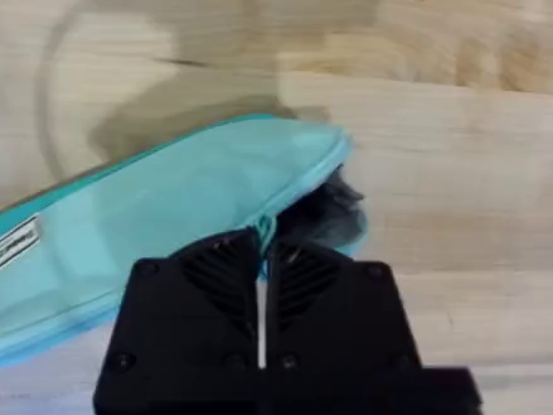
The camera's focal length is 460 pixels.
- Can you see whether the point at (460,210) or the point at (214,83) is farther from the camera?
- the point at (460,210)
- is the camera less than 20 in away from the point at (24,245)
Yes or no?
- yes
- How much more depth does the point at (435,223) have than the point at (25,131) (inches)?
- 3.3 in
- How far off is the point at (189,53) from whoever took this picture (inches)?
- 10.6 in
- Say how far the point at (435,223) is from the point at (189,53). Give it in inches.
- 8.3 in
